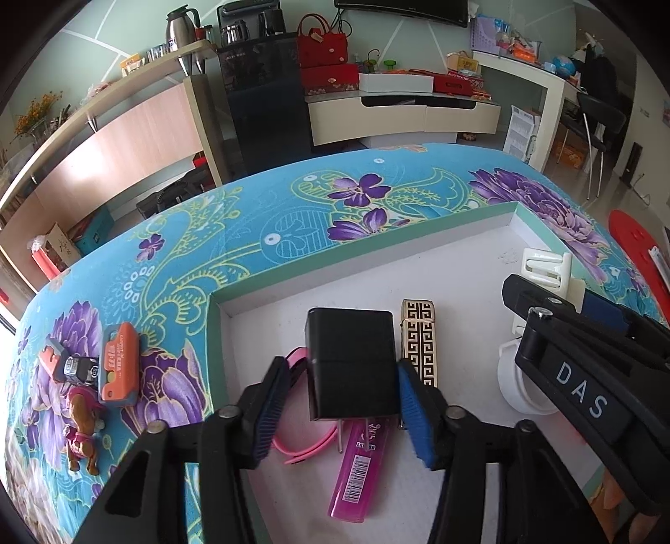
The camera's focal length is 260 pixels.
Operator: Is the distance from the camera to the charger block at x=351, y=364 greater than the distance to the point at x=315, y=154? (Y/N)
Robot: N
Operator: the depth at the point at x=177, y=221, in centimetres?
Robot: 25.2 cm
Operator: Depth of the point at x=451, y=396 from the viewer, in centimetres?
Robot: 13.5 cm
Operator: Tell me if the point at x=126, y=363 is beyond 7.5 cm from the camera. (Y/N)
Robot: Y
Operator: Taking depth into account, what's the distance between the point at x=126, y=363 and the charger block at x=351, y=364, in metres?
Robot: 0.177 m
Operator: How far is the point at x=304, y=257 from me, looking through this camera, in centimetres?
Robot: 16.8 cm
